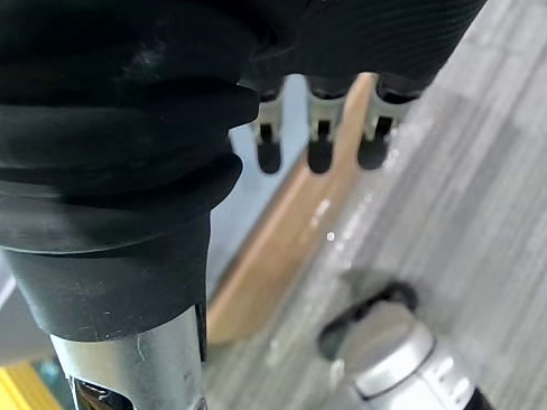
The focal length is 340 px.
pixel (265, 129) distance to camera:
149 millimetres
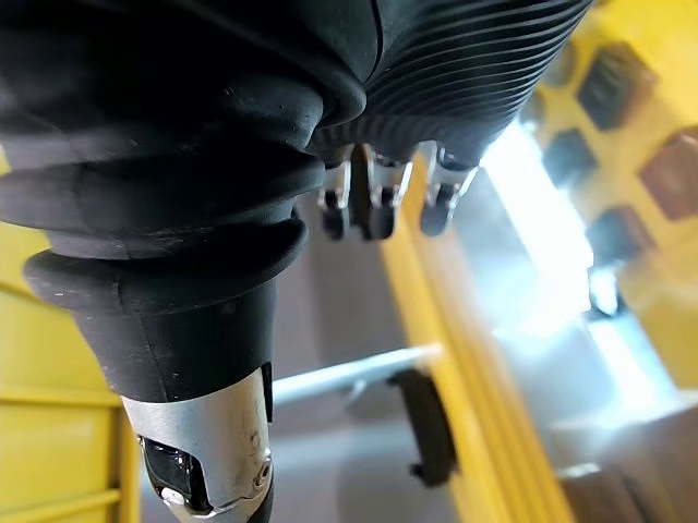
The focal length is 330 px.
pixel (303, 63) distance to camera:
49 millimetres
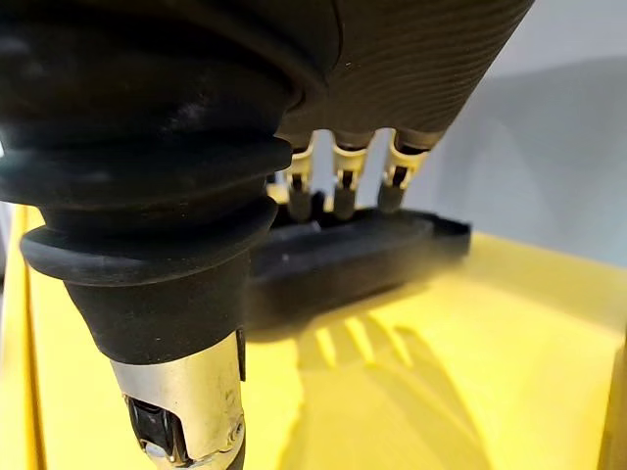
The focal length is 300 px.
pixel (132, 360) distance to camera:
63 millimetres
